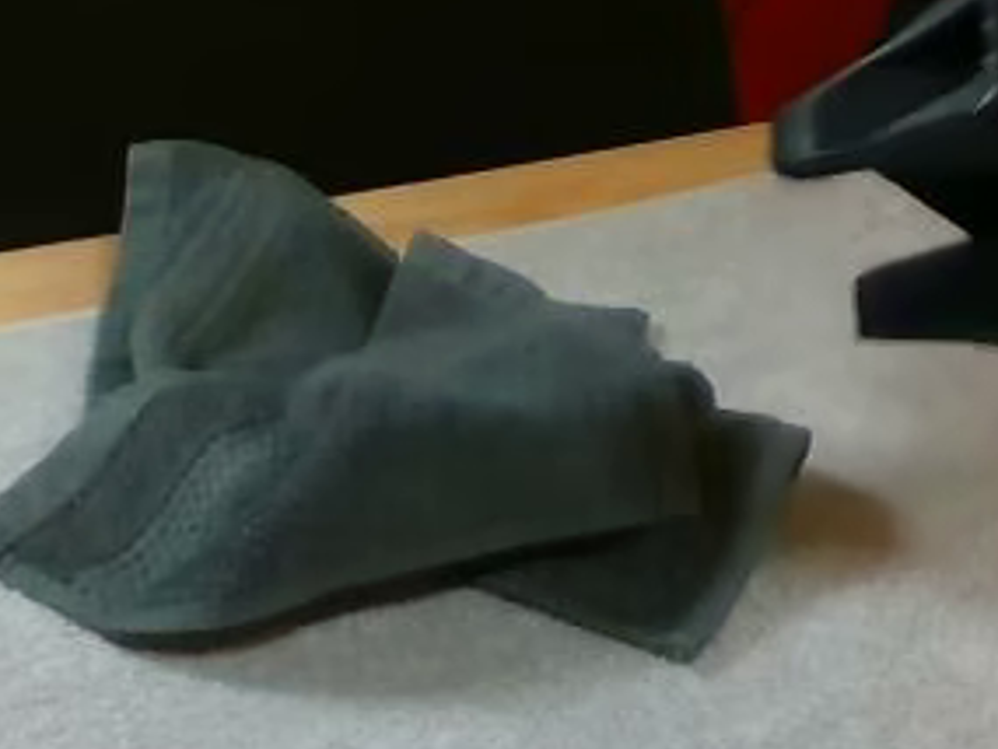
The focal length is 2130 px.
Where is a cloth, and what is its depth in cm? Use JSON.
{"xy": [327, 425], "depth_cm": 66.3}
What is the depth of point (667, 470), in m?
0.699
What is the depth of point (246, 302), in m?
0.767
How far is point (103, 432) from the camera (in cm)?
68.3
